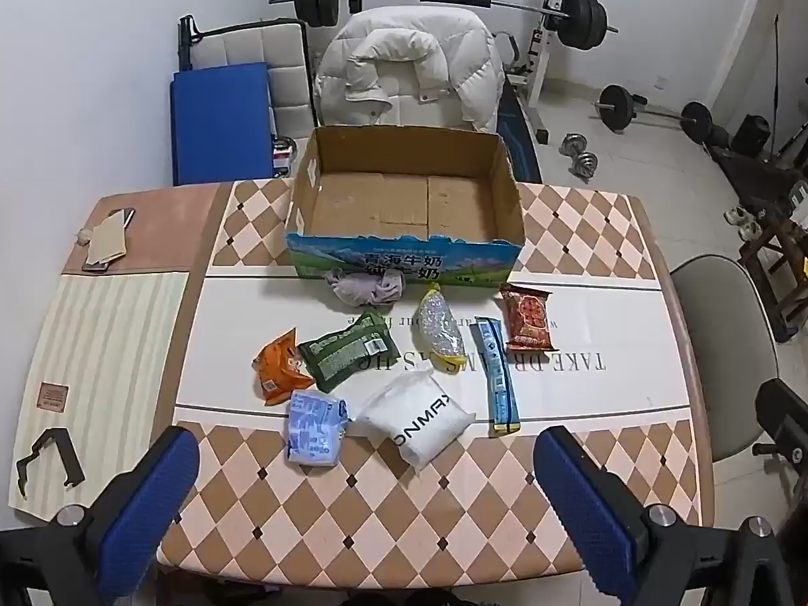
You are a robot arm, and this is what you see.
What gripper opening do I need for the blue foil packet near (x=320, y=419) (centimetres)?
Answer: 7.2 cm
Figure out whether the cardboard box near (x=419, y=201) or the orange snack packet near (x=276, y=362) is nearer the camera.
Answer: The orange snack packet
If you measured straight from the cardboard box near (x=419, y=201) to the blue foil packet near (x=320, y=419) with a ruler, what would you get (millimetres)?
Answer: 410 mm
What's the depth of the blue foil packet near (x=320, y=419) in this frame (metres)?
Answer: 0.499 m
